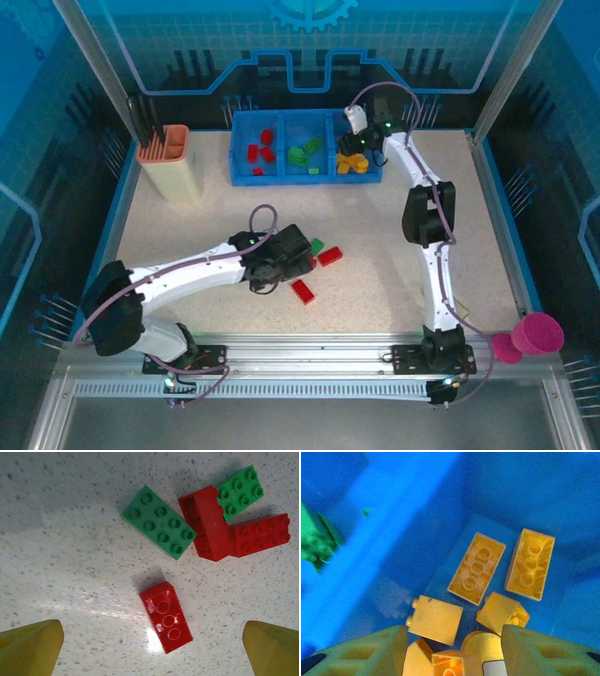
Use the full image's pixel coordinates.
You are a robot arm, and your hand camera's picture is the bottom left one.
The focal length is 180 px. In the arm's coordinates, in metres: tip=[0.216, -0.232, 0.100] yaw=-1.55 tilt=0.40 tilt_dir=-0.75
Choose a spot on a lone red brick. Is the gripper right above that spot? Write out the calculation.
Lone red brick: pixel (166, 617)
Where the gripper would land: (126, 582)
Offset right in the image ≈ 0.033 m
Offset up in the image ≈ -0.031 m
Image right, in the arm's axes = (cos(yaw), sin(yaw)) = (cos(-1.55), sin(-1.55)) = (0.021, -1.000)
Image up, in the arm's axes = (-sin(yaw), cos(yaw)) = (1.000, 0.021)
Move = offset right × image right + offset up × image up = 0.033 × (0.021, -1.000) + (-0.031) × (1.000, 0.021) = (-0.030, -0.034) m
Goal = tip + move = (0.216, -0.232) + (-0.030, -0.034) = (0.186, -0.266) m
Distance to move = √((-0.030)² + (-0.034)²) = 0.045 m
Lined up (within 0.02 m)? 0.045 ≥ 0.02, so no
